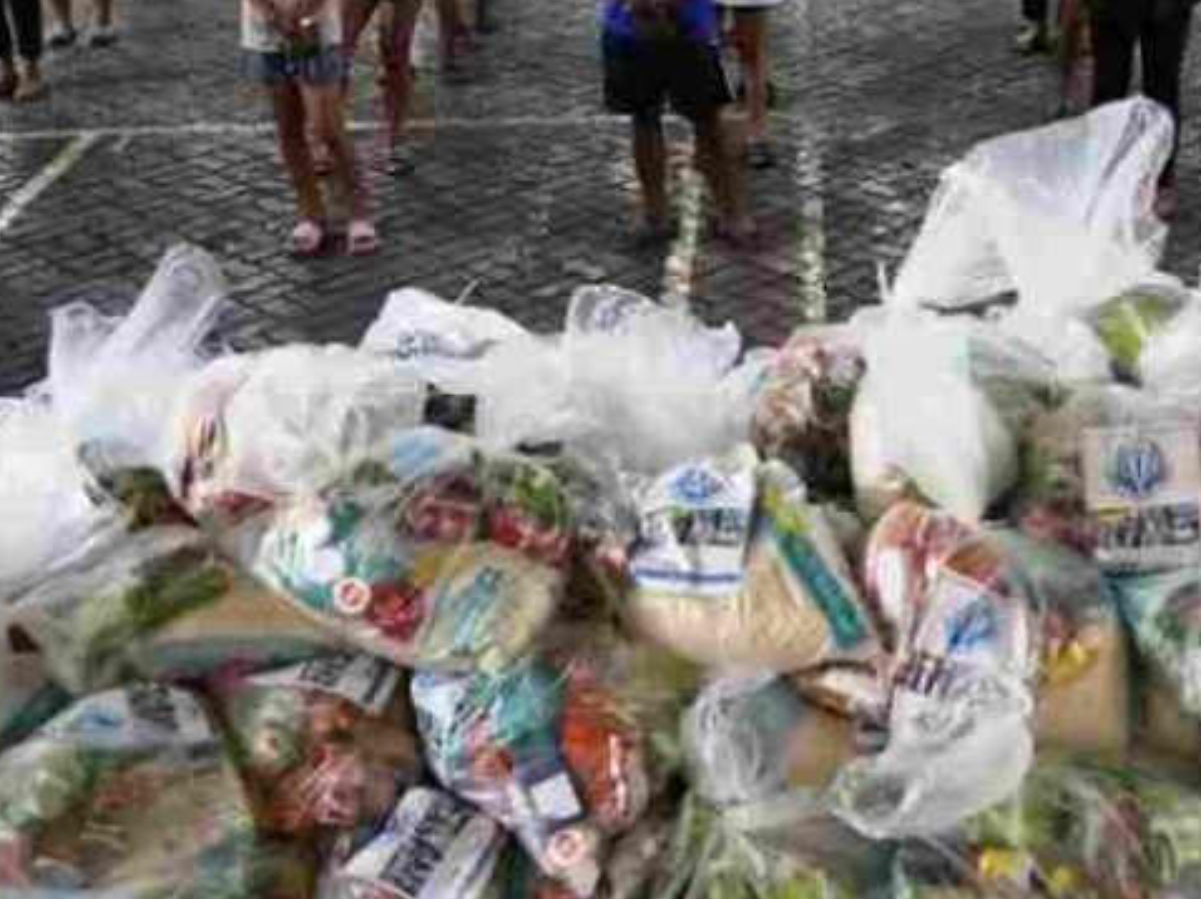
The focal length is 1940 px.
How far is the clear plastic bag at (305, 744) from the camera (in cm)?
270.1
